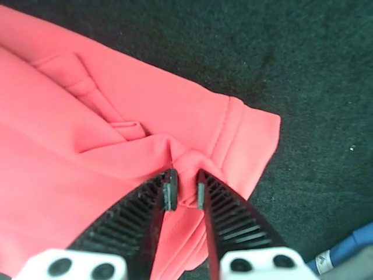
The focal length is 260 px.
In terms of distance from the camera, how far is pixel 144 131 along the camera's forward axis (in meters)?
0.14

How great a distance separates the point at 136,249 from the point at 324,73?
0.12 meters

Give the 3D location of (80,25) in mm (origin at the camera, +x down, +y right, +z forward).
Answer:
(-55, -51, 132)

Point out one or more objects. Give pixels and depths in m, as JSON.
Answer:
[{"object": "red shirt", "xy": [88, 134], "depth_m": 0.138}]

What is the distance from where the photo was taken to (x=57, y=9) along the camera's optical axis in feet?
0.42

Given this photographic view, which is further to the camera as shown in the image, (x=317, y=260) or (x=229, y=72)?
(x=317, y=260)

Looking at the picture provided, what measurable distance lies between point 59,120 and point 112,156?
0.105 feet

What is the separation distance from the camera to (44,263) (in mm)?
73

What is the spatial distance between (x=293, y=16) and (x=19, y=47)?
0.13 meters

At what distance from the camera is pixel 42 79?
13.2 centimetres

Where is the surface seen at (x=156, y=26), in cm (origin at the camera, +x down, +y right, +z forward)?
(-5.4, -1.3, 13.0)

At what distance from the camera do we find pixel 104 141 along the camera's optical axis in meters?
0.14

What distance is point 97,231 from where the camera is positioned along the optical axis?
0.296 feet

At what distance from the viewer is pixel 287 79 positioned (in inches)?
5.43

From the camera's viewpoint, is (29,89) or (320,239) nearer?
(29,89)

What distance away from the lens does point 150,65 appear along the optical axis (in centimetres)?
13.7

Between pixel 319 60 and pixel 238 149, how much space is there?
0.196ft
